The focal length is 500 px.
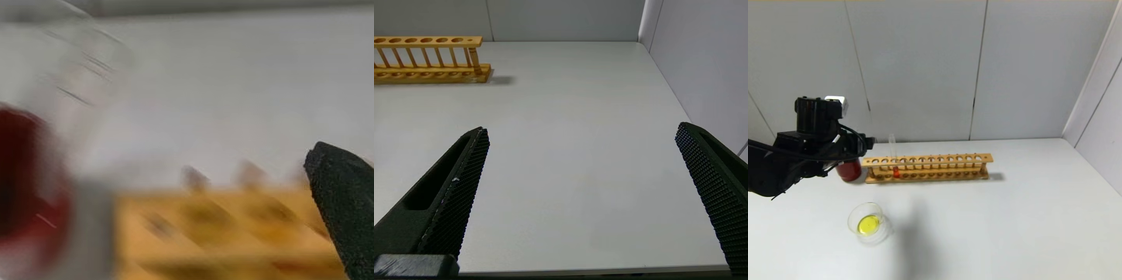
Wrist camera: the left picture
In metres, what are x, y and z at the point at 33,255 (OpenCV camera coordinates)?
(-0.080, 0.060, 0.248)

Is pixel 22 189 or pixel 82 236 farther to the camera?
pixel 82 236

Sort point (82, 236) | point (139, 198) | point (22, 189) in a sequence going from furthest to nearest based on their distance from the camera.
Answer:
point (82, 236) > point (22, 189) > point (139, 198)

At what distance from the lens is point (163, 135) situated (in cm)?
36.6

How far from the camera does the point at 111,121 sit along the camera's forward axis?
367 mm

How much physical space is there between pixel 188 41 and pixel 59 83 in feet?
0.350

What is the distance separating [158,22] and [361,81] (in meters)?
0.158

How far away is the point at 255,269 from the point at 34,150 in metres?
0.149

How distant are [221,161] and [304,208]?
11.4 cm

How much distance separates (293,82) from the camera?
398 mm

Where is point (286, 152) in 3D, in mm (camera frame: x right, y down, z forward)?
(66, 10, 369)

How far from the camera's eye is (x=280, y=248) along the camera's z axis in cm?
24.2

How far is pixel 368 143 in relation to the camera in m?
0.379

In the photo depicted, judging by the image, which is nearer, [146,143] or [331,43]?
[146,143]

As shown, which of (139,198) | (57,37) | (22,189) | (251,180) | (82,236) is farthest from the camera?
(57,37)

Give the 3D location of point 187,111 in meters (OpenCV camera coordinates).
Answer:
(-0.002, -0.020, 0.378)

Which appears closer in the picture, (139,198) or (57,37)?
(139,198)

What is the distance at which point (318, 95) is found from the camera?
395 millimetres

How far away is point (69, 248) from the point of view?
318 mm

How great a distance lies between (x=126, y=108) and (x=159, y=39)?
7.0 centimetres

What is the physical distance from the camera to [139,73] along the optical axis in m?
0.390

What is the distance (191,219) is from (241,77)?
0.587 feet

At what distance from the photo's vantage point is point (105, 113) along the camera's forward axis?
0.370 m
